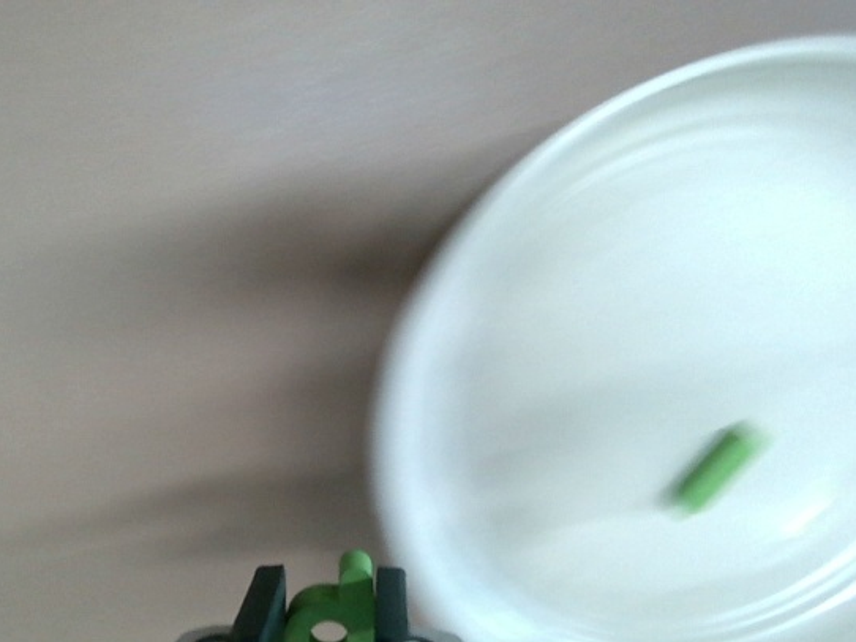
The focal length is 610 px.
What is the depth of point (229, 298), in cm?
18.0
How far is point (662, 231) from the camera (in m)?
0.171
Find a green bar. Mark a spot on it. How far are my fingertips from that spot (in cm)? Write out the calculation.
Where the fingertips would meet: at (333, 604), depth ≈ 16.4 cm
Green bar: at (739, 443), depth ≈ 18.8 cm
Ahead = object depth - fingertip depth = 18.8 - 16.4 = 2.4 cm
Right of the fingertips ≈ 12.5 cm
Down from the fingertips ≈ -4.1 cm
Total distance = √(ahead² + right² + down²) = √(2.4² + 12.5² + (-4.1)²) = 13.4 cm
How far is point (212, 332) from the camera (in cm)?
18.3
